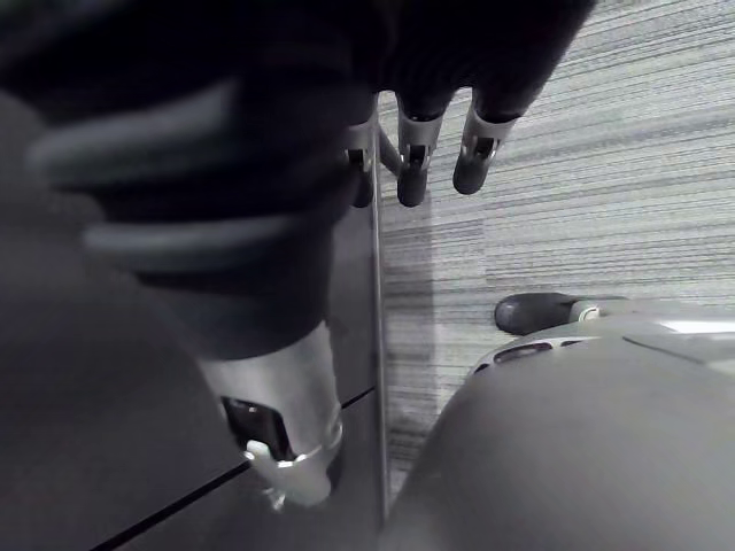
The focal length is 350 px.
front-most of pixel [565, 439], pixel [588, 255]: Pixel [565, 439].
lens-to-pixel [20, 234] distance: 125 millimeters.
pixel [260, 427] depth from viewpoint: 60 millimeters.
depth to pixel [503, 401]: 96 millimeters.
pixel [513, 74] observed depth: 77 millimeters.
